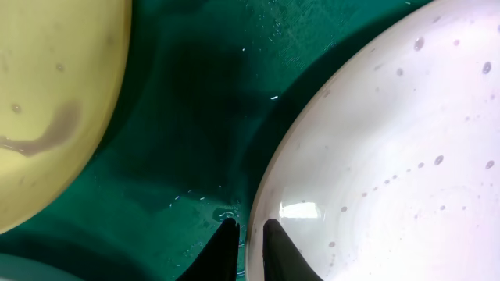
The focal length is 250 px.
How far across, left or right, is the yellow-green plate seen at (x=47, y=101) from the jaws? No need to be exact.
left by 7 cm
Does the white plate seen at (x=391, y=140) lie on the left-hand or right-hand side of the gripper?
right
What distance is the white plate seen at (x=391, y=140) from the camera at? No need to be exact.
10 cm
